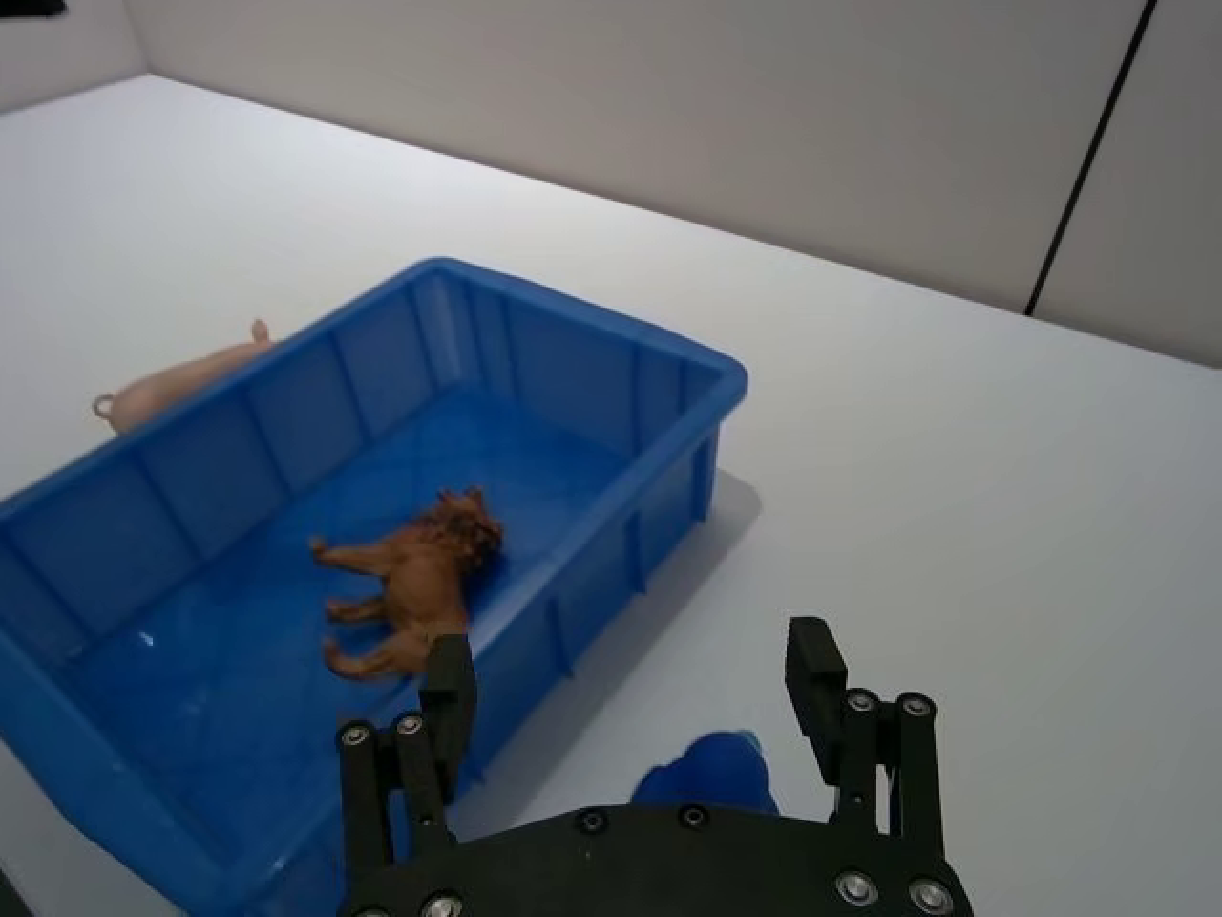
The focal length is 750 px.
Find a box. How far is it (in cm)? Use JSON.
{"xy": [575, 316], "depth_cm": 33.3}
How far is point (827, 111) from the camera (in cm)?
45.8
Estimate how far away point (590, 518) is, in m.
0.24
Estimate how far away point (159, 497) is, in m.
0.29
